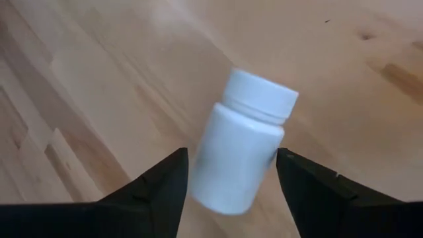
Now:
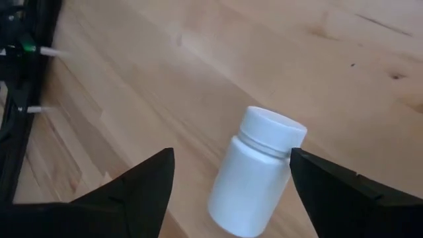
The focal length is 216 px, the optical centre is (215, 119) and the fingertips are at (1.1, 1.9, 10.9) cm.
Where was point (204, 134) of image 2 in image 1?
[165, 86]
